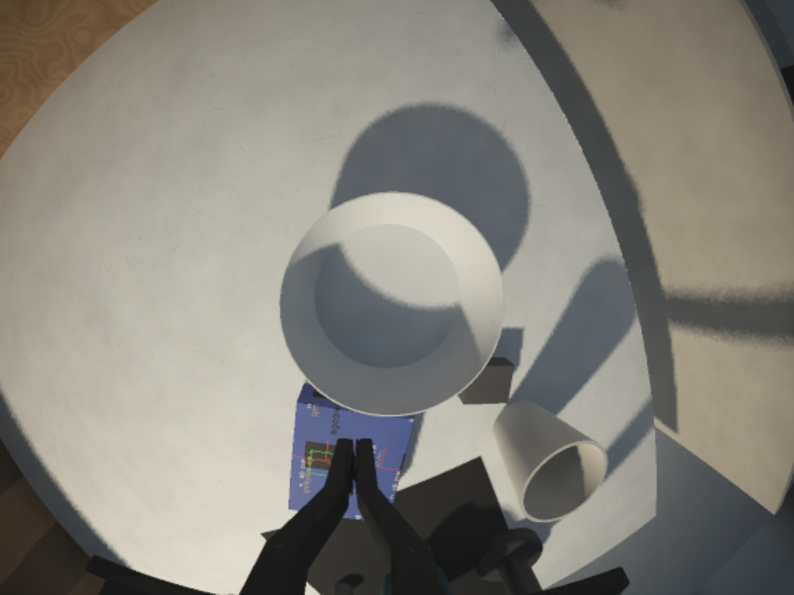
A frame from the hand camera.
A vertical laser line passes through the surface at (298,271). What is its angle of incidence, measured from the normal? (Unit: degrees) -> ~74 deg
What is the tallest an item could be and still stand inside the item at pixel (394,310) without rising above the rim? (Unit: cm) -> ~5.4cm
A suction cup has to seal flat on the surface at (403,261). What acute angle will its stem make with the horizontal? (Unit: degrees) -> ~90 deg
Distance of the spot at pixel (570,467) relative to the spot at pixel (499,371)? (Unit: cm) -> ~11.5cm
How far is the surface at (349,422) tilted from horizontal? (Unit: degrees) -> ~0 deg
